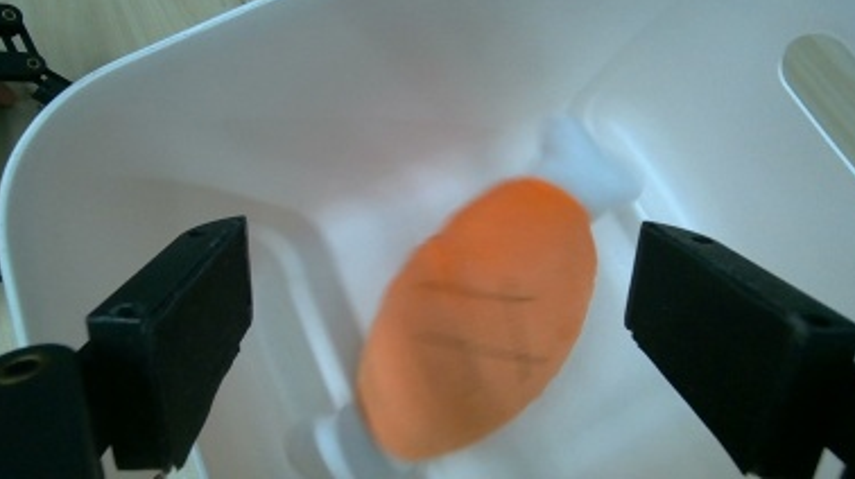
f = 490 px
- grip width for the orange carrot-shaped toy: 7.4 centimetres
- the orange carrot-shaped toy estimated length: 12.9 centimetres
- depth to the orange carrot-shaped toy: 19.6 centimetres
